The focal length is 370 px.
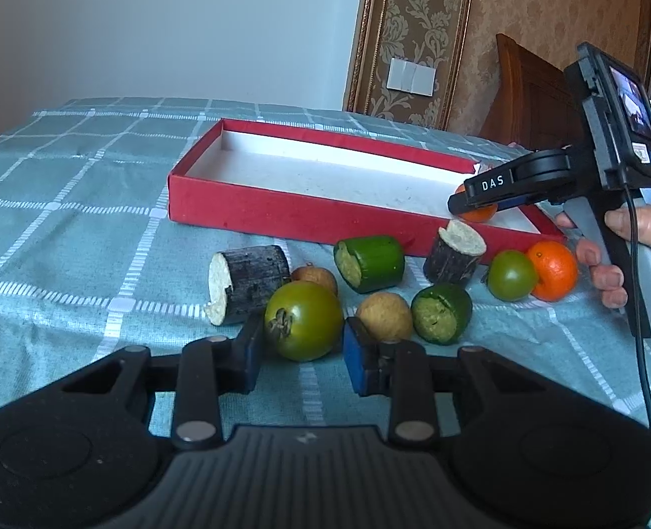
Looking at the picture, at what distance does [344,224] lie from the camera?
0.24 m

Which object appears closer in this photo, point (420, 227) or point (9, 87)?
point (420, 227)

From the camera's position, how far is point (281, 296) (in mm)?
147

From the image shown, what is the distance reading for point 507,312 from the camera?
22.2cm

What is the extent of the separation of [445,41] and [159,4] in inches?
32.00

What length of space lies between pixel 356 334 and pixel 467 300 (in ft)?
0.30

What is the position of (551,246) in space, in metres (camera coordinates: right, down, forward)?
(0.162, -0.010, 0.232)

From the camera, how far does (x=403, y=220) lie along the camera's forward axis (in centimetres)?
23.9

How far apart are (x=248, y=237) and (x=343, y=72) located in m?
0.81

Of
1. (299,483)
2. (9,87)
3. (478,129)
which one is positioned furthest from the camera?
(478,129)

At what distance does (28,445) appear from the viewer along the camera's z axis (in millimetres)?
44

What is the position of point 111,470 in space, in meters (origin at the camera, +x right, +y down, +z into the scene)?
(-0.033, 0.034, 0.046)

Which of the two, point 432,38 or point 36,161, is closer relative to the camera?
point 36,161

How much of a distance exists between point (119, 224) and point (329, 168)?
8.80 inches

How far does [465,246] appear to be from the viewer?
22.1cm

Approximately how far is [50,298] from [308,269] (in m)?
0.14

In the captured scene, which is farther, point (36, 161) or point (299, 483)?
point (36, 161)

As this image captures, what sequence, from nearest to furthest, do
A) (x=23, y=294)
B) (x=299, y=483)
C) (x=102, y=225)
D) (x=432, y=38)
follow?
(x=299, y=483) < (x=23, y=294) < (x=102, y=225) < (x=432, y=38)

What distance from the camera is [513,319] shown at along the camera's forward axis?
217 millimetres

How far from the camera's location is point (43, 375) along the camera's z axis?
119mm

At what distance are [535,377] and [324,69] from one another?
1.00 metres

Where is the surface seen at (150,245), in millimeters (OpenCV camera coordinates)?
(-110, -11, 217)

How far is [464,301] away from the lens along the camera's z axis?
7.27 inches
